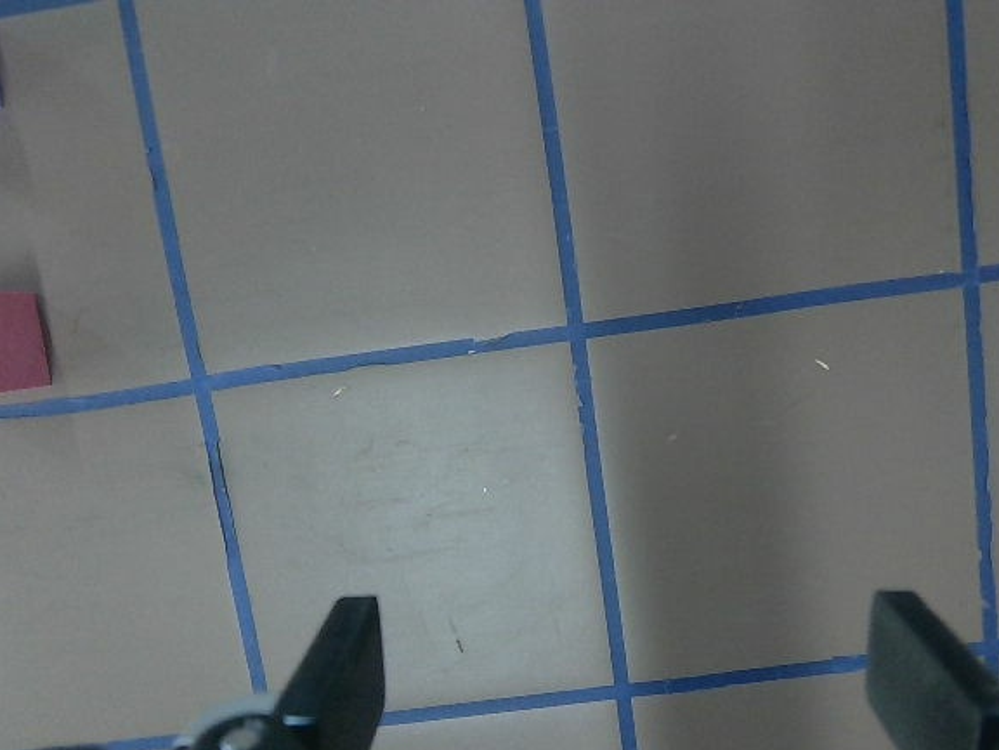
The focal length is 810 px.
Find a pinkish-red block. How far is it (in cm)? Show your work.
Position in the image: (21, 348)
Edges: (23, 294), (23, 388)
Apparent span = 388 - 294 = 94 px
Real span: about 5.9 cm
Depth = focal length * real span / apparent span = 810 * 5.9 / 94 = 50.8 cm
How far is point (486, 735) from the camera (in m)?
0.541
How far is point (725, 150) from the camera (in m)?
0.483
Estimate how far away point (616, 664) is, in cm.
53.1
